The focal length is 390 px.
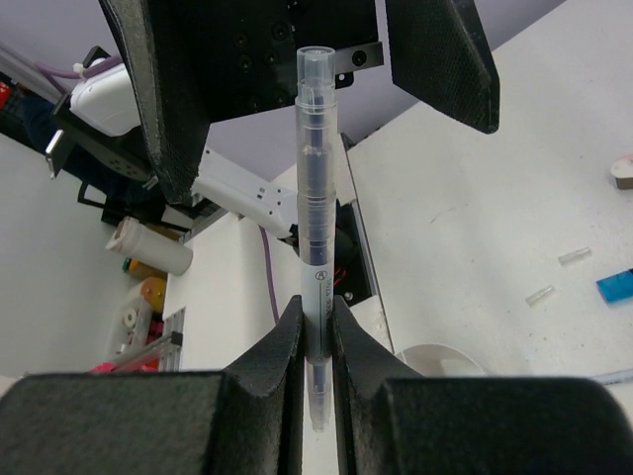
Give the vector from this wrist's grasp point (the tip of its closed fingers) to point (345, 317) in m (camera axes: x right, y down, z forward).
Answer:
(0.008, 0.004, -0.034)

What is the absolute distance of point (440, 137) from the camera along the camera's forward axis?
0.67 m

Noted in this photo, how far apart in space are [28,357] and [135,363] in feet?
5.30

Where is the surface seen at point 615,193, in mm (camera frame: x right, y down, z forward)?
(345, -59, 454)

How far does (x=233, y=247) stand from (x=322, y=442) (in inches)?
19.59

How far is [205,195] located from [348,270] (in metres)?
0.27

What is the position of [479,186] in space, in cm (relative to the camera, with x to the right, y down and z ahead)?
(23.0, -8.5, 57.5)

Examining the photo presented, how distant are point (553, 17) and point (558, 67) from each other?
4.49 inches

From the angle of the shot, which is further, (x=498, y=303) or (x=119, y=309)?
(x=119, y=309)

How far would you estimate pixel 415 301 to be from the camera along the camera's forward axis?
1.843 feet

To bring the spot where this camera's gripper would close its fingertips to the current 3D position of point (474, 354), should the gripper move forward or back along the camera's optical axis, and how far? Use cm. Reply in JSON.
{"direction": "forward", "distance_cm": 32.9}

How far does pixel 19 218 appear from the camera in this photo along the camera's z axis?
2.22 meters

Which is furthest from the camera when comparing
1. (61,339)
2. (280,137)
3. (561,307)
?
(61,339)

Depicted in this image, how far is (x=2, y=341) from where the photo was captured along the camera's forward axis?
77.69 inches

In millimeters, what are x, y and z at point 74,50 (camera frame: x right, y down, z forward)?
(-415, -320, 638)

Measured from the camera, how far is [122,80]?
32.1cm

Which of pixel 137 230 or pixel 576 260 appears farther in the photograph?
pixel 137 230

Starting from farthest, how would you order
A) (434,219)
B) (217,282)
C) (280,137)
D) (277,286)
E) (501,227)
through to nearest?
(217,282)
(280,137)
(277,286)
(434,219)
(501,227)

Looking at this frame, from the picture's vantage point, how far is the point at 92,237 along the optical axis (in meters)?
2.56

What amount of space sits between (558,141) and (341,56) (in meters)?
0.49

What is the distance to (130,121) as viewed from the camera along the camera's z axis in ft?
1.21

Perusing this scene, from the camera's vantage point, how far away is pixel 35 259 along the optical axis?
2221mm

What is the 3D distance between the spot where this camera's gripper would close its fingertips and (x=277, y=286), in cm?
62.1

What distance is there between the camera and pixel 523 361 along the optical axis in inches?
17.40

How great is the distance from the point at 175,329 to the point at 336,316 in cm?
90.6

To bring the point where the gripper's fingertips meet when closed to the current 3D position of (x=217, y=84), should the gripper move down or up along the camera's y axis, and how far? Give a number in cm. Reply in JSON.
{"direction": "up", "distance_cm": 7.7}

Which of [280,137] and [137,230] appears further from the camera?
[137,230]
